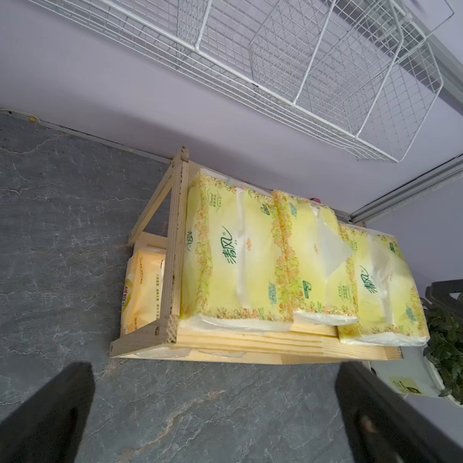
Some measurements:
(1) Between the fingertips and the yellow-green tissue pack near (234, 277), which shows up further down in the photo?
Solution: In the photo, the fingertips appear further down.
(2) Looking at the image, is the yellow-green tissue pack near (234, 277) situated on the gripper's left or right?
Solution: Right, no doubt.
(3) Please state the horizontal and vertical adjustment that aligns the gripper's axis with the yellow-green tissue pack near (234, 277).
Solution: It's 2.0 centimetres to the right and 4.5 centimetres down in the gripper's frame.
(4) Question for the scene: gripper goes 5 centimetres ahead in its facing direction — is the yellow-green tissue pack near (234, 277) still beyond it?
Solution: yes
